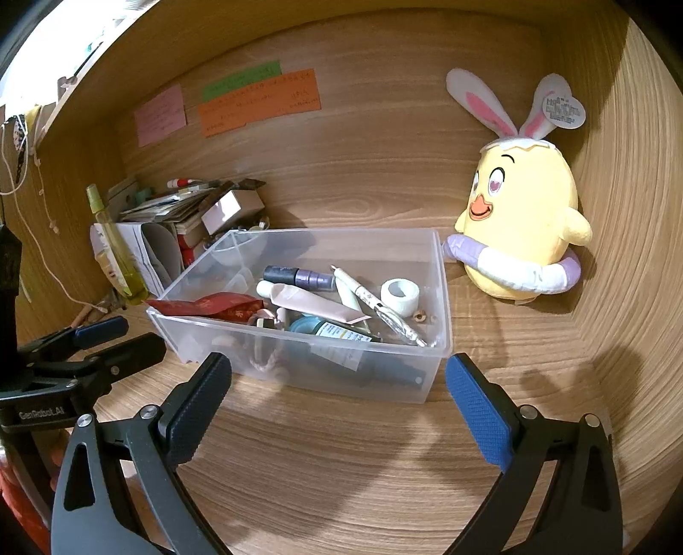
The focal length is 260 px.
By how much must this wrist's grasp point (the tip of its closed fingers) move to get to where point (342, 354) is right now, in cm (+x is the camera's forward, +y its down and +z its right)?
(3.6, 0.9, 0.3)

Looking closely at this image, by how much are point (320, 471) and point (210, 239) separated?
351 mm

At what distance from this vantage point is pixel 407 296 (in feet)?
0.838

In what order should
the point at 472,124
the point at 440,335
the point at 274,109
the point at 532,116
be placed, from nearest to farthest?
the point at 440,335 → the point at 532,116 → the point at 472,124 → the point at 274,109

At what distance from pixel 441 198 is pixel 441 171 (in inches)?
1.56

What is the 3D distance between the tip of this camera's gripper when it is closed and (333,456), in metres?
0.094

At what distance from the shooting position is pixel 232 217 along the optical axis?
348 millimetres

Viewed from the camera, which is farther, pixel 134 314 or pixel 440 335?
pixel 134 314

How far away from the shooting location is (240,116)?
1.067ft

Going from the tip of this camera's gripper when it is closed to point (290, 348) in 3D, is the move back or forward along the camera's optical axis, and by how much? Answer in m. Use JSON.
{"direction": "forward", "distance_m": 0.046}

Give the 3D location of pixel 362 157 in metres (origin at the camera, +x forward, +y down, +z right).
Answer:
(0.332, -0.174, 0.035)

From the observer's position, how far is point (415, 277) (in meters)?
0.296

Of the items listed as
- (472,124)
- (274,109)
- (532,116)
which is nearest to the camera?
(532,116)

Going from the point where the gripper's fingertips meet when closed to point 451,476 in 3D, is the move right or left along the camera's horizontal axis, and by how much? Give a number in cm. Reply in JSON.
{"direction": "right", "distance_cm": 7.8}

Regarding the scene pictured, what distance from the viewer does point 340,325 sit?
8.32 inches

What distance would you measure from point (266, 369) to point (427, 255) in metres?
0.201

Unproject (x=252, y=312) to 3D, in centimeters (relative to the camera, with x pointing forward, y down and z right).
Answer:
(26.4, 3.0, -8.8)

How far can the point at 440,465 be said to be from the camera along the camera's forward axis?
141mm

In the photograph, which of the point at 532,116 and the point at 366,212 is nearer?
the point at 532,116

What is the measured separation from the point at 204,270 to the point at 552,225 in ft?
1.183

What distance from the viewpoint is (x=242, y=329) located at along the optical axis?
17.6 cm

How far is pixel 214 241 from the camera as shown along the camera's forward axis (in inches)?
14.16

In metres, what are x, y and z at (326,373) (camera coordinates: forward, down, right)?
(0.187, 0.066, -0.008)

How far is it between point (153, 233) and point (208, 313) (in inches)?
7.70

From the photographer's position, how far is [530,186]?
6.91 inches

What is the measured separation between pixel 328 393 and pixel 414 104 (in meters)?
0.345

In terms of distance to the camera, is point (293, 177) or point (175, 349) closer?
point (175, 349)
